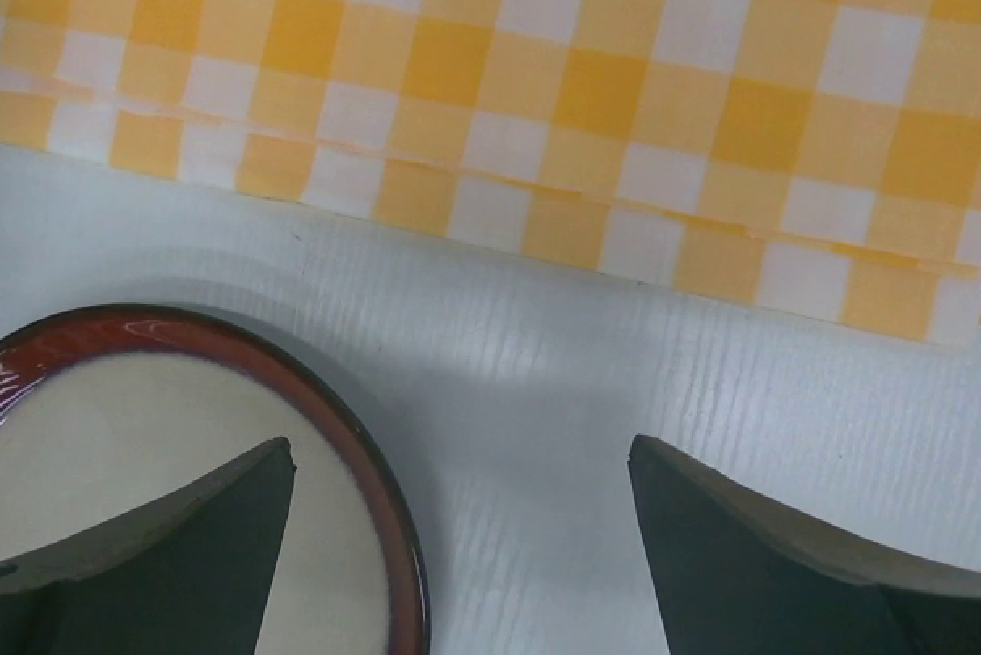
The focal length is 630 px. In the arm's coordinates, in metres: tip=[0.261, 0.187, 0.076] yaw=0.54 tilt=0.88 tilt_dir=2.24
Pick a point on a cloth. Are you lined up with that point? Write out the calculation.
Cloth: at (745, 143)
Where the gripper would land if it went straight down: (490, 428)
Error right in the picture ≈ 0.080 m
Error up in the picture ≈ 0.089 m
Picture right, in the arm's axes = (cos(yaw), sin(yaw)) = (cos(0.54), sin(0.54)) = (0.858, 0.514)
Picture up, in the arm's axes = (-sin(yaw), cos(yaw)) = (-0.514, 0.858)
Move = error right × picture right + error up × picture up = 0.080 × (0.858, 0.514) + 0.089 × (-0.514, 0.858) = (0.023, 0.117) m
Goal = tip + move = (0.261, 0.187) + (0.023, 0.117) = (0.284, 0.304) m
Length of the move = √(0.023² + 0.117²) = 0.119 m
Lined up (within 0.02 m)? 0.119 ≥ 0.02, so no
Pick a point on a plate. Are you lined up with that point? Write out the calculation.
Plate: at (99, 409)
Where the gripper would land if it went straight down: (490, 428)
Error right in the picture ≈ -0.141 m
Error up in the picture ≈ 0.006 m
Picture right, in the arm's axes = (cos(yaw), sin(yaw)) = (cos(0.54), sin(0.54)) = (0.858, 0.514)
Picture up, in the arm's axes = (-sin(yaw), cos(yaw)) = (-0.514, 0.858)
Move = error right × picture right + error up × picture up = -0.141 × (0.858, 0.514) + 0.006 × (-0.514, 0.858) = (-0.124, -0.067) m
Goal = tip + move = (0.261, 0.187) + (-0.124, -0.067) = (0.137, 0.120) m
Length of the move = √((-0.124)² + (-0.067)²) = 0.141 m
Lined up (within 0.02 m)? 0.141 ≥ 0.02, so no
